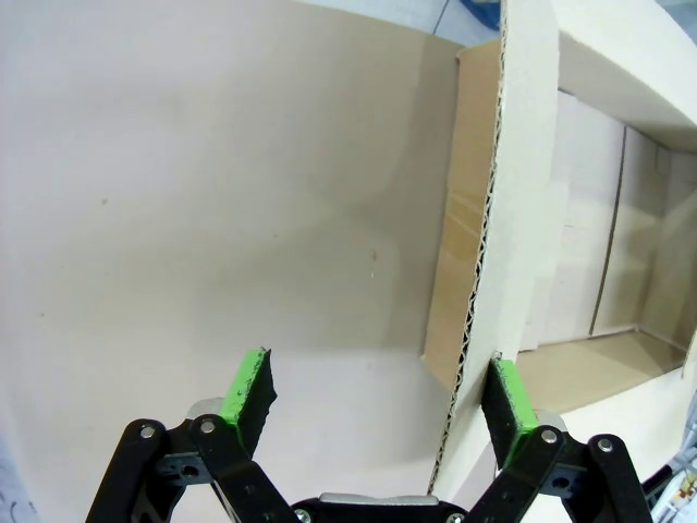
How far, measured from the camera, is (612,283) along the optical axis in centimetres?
37.9

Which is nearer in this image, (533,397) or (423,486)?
(533,397)

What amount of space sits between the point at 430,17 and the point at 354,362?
27.6 centimetres

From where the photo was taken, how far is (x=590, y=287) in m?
0.368

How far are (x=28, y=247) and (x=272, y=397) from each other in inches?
8.44

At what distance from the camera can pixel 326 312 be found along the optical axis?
0.289 meters

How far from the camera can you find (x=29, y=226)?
0.207 m

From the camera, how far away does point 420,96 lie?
10.51 inches

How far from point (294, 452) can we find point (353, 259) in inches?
6.90

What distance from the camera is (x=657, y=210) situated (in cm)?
38.3

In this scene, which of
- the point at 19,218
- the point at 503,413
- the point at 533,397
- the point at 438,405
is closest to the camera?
the point at 503,413

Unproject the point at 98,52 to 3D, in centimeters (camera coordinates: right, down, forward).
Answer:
(-16.3, -14.0, 19.3)

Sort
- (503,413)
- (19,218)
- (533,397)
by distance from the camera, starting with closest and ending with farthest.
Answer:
(503,413) < (19,218) < (533,397)

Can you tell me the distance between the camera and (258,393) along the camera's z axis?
0.127m

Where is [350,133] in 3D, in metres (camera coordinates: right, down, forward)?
(0.001, -0.092, 0.260)

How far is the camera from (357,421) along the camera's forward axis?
32.4 centimetres

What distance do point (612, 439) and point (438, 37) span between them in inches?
11.05

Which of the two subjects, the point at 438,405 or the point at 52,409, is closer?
the point at 52,409

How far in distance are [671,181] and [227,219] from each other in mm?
513

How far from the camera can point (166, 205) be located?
0.235 metres

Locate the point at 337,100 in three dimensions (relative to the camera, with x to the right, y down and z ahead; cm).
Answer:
(-0.8, -11.3, 25.1)

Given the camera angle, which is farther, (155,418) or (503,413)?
(155,418)

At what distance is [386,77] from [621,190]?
28.8 cm
